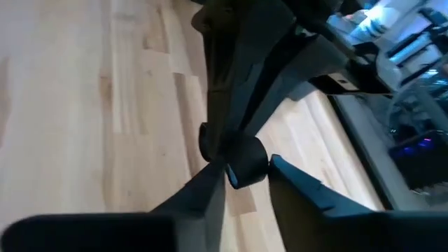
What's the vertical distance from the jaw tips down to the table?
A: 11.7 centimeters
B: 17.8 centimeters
B
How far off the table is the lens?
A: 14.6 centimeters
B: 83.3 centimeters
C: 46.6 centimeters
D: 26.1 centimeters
D
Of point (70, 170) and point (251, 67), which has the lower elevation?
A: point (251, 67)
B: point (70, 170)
B
